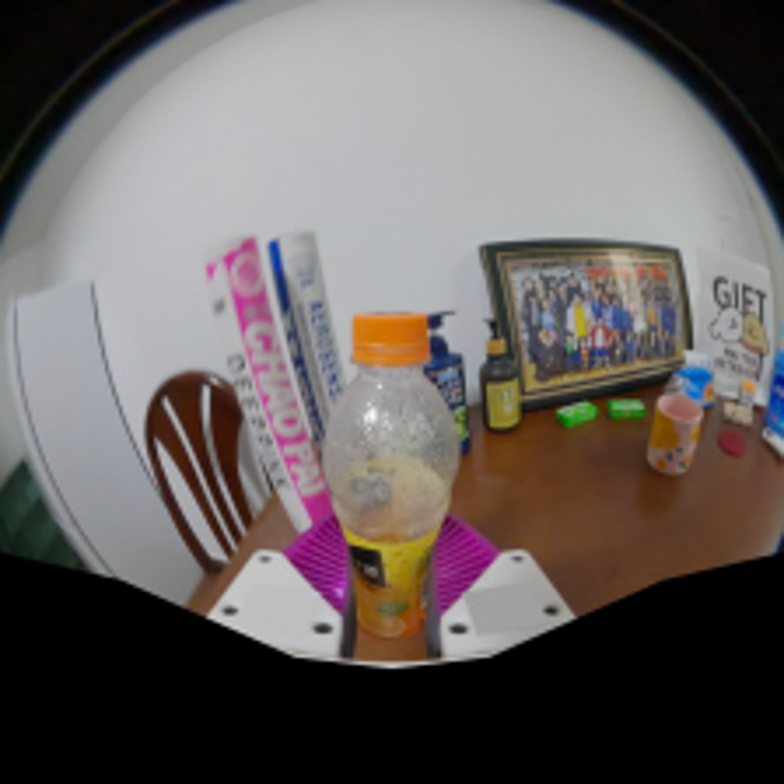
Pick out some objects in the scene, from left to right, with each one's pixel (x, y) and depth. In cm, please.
brown wooden chair: [197, 418], 62.0 cm
blue white cardboard tube: [295, 267], 34.8 cm
dark pump bottle: [498, 379], 51.4 cm
small green packet: [579, 414], 50.5 cm
framed group photo: [579, 320], 56.0 cm
small green packet: [617, 407], 48.0 cm

